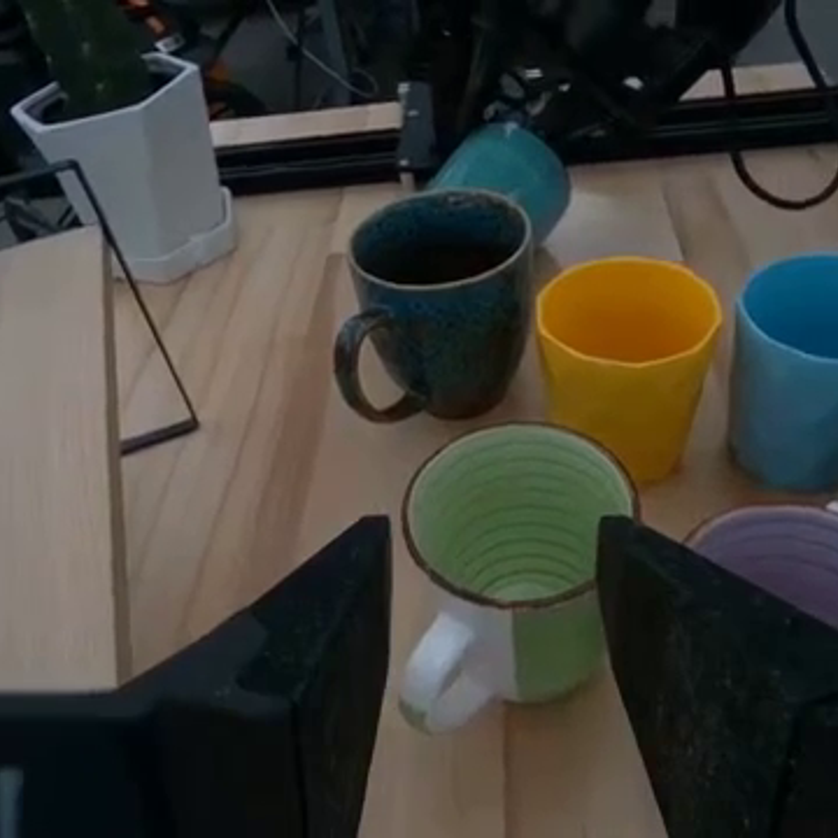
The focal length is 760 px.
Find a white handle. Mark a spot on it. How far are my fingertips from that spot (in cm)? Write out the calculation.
Where the fingertips would meet: at (508, 558), depth ≈ 11.0 cm
White handle: at (441, 685), depth ≈ 25.9 cm
Ahead = object depth - fingertip depth = 25.9 - 11.0 = 14.9 cm
Right of the fingertips ≈ -0.9 cm
Down from the fingertips ≈ 7.0 cm
Total distance = √(ahead² + right² + down²) = √(14.9² + (-0.9)² + 7.0²) = 16.5 cm
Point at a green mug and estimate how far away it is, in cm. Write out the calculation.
Location: (513, 492)
Opposite edges: (517, 702), (521, 425)
Apparent size = √((521 - 517)² + (702 - 425)²) = 277 px
True size ≈ 11.1 cm
Distance = focal length × true size / apparent size = 760 × 11.1 / 277 = 30.5 cm
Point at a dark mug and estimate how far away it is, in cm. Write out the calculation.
Location: (441, 247)
Opposite edges: (434, 192), (434, 415)
Apparent size = 415 - 192 = 223 px
True size ≈ 12.8 cm
Distance = focal length × true size / apparent size = 760 × 12.8 / 223 = 43.6 cm
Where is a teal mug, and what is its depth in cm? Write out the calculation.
Location: (503, 161)
Opposite edges: (458, 149), (566, 204)
Apparent size = √((566 - 458)² + (204 - 149)²) = 121 px
True size ≈ 8.4 cm
Distance = focal length × true size / apparent size = 760 × 8.4 / 121 = 52.8 cm
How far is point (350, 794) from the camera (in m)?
0.079
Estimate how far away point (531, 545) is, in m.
0.326
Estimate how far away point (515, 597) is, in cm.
33.9
